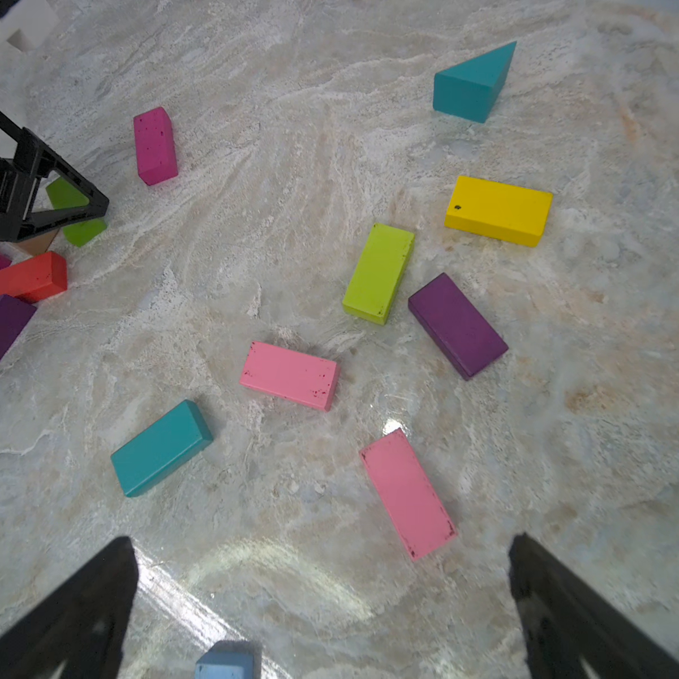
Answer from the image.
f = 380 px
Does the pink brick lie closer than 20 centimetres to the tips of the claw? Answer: yep
